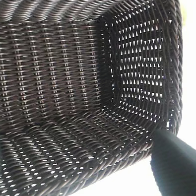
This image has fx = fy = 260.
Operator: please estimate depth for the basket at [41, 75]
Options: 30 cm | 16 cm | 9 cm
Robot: 30 cm
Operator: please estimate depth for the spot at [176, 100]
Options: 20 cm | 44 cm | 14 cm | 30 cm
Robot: 30 cm
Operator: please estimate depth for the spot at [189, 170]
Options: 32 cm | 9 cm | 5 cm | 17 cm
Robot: 9 cm
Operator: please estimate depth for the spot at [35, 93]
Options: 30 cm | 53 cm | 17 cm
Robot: 30 cm
